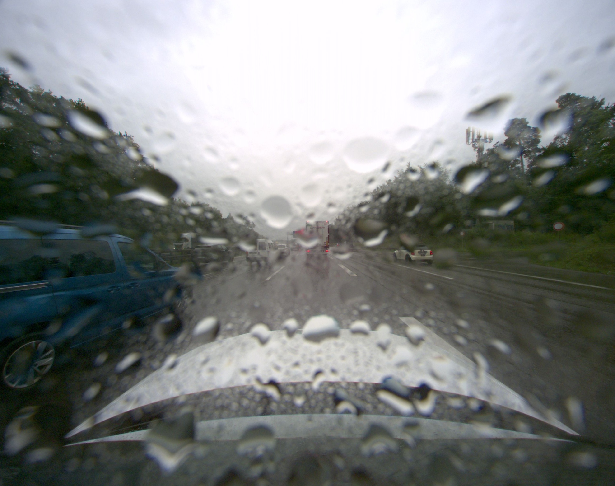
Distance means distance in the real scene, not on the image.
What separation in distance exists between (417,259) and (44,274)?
15.7 m

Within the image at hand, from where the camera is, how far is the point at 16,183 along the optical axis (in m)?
37.3

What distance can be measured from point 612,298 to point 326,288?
20325mm

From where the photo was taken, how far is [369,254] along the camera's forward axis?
39.2 m

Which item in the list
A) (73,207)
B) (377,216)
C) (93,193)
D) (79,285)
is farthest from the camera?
(377,216)

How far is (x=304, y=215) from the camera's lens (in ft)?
82.9

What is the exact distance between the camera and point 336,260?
83.1 ft

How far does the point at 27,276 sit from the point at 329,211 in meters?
23.7

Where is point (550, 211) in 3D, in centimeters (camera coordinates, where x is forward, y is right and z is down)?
(3701, 3842, -485)

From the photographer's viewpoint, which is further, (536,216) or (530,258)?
(536,216)

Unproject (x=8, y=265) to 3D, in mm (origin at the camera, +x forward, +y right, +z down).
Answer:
(2301, -3036, 233)

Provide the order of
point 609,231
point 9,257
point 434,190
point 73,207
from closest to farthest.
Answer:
1. point 9,257
2. point 609,231
3. point 434,190
4. point 73,207

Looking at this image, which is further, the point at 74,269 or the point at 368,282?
the point at 368,282

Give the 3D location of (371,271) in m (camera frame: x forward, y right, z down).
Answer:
(11.96, 3.12, 1.52)

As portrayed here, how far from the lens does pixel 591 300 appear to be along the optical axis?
18.8 ft

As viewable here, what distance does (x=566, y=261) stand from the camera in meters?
13.1

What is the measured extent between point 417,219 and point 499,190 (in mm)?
16382

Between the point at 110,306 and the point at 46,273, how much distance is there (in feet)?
3.10

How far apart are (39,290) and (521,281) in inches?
492

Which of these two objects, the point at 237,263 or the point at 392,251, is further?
the point at 392,251

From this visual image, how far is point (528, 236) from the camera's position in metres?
29.8

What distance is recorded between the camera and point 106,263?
11.1 ft

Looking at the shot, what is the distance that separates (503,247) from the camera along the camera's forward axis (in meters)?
29.6
